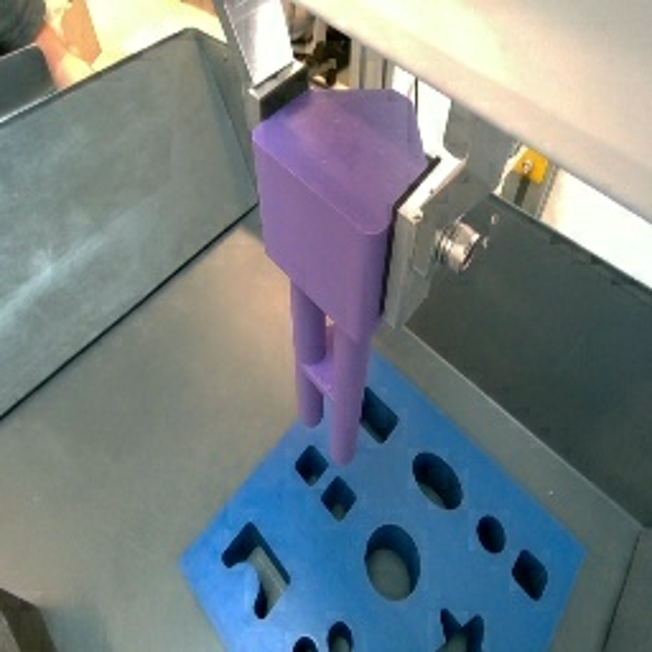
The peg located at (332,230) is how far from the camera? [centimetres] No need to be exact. 12cm.
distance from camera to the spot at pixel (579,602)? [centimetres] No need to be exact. 33cm.
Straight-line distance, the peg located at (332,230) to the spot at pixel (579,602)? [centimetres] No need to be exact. 36cm.
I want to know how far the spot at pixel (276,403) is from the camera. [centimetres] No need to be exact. 43cm.
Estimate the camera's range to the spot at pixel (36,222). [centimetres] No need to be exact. 45cm.
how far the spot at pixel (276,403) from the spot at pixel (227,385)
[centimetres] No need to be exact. 6cm.
